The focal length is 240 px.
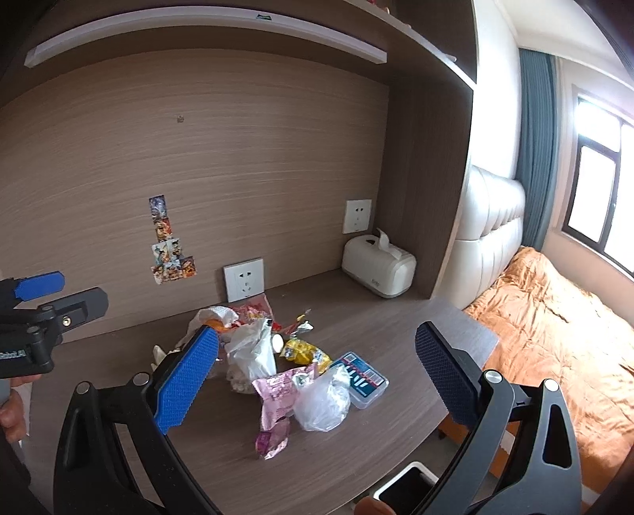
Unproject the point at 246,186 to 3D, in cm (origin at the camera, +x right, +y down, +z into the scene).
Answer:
(-12.5, -13.3, 41.5)

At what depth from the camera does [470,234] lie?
69.9cm

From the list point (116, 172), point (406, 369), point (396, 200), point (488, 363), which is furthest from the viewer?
point (488, 363)

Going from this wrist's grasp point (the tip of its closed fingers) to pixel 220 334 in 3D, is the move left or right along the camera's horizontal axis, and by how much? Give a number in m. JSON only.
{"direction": "left", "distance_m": 0.141}

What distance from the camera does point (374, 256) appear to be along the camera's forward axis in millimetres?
541

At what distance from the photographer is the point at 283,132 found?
0.405 meters

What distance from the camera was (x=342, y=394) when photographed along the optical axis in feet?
0.873

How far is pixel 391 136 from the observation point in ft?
1.739

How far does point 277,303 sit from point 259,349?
211mm

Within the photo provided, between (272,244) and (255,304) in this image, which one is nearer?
(255,304)

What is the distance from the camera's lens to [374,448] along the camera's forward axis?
0.240m

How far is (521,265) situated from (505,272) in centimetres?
18.7

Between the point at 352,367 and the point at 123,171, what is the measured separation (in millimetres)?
468

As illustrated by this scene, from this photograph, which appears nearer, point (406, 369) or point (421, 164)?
point (406, 369)

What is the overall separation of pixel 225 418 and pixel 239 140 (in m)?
0.435

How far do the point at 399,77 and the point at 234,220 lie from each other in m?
0.471

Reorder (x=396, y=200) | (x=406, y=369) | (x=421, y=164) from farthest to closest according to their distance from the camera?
(x=396, y=200) → (x=421, y=164) → (x=406, y=369)

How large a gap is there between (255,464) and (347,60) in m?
0.649

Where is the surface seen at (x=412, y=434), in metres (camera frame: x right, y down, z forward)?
(0.134, 0.242, 0.254)

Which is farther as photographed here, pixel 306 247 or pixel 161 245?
pixel 306 247

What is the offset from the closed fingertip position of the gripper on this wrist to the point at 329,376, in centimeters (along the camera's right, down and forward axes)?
(1.6, 10.3, 13.7)

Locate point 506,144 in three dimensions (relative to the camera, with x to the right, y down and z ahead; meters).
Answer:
(1.343, -0.813, 1.169)

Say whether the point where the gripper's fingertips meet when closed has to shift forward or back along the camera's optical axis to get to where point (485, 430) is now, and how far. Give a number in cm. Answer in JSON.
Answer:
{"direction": "back", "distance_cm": 8.7}

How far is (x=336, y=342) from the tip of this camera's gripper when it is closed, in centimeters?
31.1

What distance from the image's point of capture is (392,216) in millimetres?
594

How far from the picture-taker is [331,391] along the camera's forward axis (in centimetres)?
25.7

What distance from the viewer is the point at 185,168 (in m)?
0.336
